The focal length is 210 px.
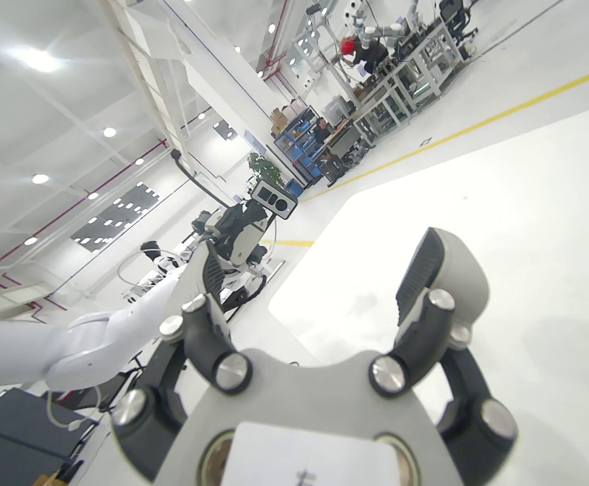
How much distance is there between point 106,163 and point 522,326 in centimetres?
874.1

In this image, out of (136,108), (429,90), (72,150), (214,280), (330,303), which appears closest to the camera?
(214,280)

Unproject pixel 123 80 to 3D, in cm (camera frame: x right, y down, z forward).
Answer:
(-460.7, -359.0, 500.1)

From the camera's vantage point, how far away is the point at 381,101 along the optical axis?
3489mm

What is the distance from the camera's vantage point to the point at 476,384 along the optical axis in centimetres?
6.1

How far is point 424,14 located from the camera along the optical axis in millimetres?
3348

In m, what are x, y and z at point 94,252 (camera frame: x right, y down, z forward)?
(-6.127, 0.718, 5.773)

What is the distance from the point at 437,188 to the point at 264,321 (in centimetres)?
212.3

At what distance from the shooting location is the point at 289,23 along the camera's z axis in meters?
5.926

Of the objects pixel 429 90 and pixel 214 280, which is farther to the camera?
pixel 429 90

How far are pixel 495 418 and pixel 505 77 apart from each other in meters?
3.405

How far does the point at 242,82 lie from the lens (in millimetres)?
4616

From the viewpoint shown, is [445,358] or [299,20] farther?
[299,20]

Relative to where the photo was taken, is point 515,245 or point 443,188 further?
point 443,188

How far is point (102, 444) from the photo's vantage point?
269.8cm

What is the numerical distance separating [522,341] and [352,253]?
14.75 inches

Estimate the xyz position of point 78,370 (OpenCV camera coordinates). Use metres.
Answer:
(-0.401, 0.246, 0.349)

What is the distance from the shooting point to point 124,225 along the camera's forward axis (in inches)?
249.08

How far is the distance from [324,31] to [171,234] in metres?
6.836

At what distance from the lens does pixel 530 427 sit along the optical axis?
170 millimetres

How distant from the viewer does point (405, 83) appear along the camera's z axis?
3.528 m

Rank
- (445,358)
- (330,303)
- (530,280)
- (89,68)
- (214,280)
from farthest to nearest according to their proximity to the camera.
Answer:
(89,68) → (330,303) → (530,280) → (214,280) → (445,358)

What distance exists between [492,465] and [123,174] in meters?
8.962
